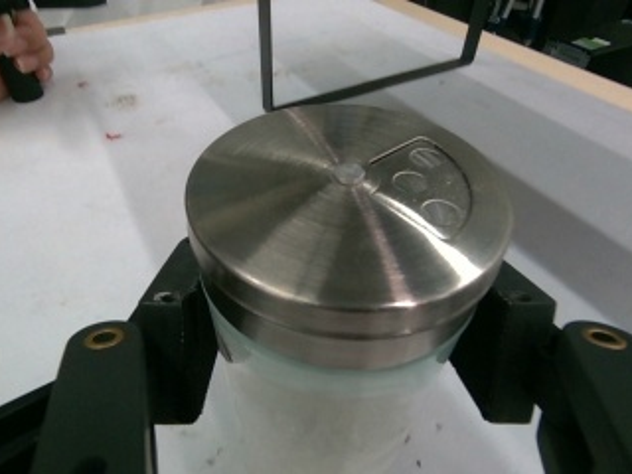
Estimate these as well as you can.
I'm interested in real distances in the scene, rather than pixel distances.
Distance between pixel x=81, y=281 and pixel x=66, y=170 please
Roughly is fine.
10 cm
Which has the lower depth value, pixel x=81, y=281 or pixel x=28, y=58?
pixel x=81, y=281
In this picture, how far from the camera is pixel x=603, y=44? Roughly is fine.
135 cm
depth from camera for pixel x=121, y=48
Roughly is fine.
41 cm
